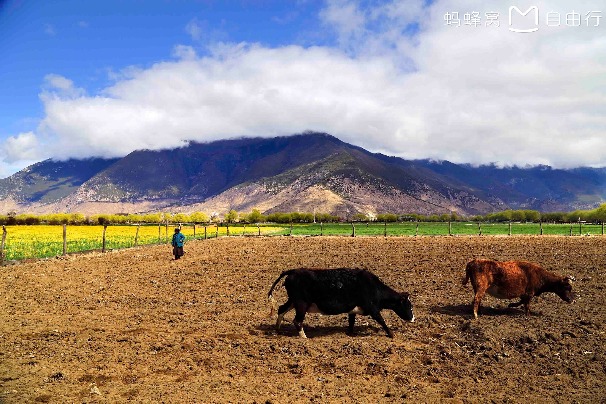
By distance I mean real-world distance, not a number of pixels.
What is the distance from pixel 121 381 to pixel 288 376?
2960 millimetres

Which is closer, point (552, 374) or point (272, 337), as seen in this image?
point (552, 374)

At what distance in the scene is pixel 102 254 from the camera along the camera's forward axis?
25.3m

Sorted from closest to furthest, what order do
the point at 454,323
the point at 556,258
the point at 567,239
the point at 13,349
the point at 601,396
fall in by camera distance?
1. the point at 601,396
2. the point at 13,349
3. the point at 454,323
4. the point at 556,258
5. the point at 567,239

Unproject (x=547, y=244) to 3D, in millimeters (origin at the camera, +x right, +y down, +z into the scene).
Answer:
(19113, 3303, 29062)

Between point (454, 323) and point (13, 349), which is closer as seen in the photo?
point (13, 349)

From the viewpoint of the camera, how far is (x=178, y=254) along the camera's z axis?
73.9 ft

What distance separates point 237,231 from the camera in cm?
7312

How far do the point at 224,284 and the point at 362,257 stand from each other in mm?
10063

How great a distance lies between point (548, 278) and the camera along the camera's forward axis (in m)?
11.3

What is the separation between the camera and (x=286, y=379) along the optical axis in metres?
6.78

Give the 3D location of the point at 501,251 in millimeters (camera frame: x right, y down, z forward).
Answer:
(13194, 3291, 24797)

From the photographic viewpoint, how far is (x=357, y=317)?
11328 mm

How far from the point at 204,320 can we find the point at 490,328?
7328 millimetres

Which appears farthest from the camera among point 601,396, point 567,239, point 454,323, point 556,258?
point 567,239

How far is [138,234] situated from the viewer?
52125 millimetres

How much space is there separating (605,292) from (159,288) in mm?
16067

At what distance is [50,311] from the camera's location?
1083 centimetres

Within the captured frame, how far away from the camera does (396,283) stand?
14.9m

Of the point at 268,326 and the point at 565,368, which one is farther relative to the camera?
the point at 268,326

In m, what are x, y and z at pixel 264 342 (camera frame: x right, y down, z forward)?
(-0.87, 3.18, 8.41)

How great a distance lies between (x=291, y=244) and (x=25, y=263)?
763 inches

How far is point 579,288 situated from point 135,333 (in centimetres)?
1478
